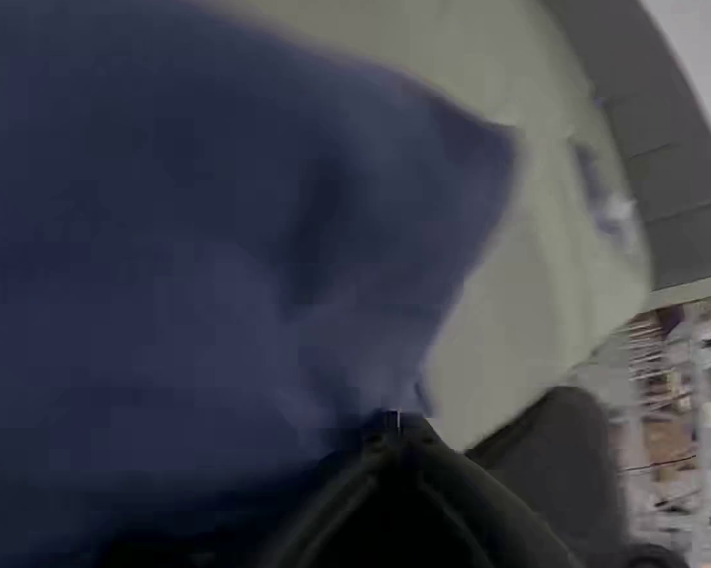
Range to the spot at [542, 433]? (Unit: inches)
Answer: 9.6 in
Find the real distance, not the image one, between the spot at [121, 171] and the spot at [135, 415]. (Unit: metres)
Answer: 0.071 m
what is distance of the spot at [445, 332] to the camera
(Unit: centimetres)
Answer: 19.2 cm
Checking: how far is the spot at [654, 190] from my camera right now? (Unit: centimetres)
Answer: 64.1 cm
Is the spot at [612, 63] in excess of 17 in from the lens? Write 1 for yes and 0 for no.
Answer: 1
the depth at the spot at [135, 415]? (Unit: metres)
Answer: 0.089 m
